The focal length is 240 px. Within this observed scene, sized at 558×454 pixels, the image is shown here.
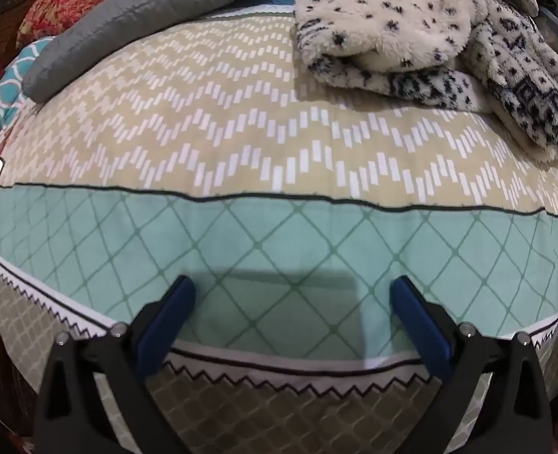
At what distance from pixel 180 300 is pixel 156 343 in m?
0.028

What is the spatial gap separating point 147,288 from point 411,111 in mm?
225

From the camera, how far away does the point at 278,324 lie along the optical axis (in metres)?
0.109

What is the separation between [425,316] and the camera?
0.263 feet

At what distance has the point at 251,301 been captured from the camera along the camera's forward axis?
11.4 centimetres

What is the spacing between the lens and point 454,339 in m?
0.064

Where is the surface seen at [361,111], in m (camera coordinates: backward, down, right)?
(-0.157, -0.086, 0.061)

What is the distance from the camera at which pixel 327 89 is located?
16.8 centimetres

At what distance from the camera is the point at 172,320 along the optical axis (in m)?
0.093

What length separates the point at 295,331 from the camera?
107 mm

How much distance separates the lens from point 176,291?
10.3 cm

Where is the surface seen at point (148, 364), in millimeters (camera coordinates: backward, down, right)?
(-67, 50, -48)

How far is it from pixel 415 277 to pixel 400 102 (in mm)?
141

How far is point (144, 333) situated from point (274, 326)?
0.060 meters

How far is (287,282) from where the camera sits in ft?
0.381

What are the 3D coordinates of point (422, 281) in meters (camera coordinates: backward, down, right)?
(-0.111, 0.030, 0.077)
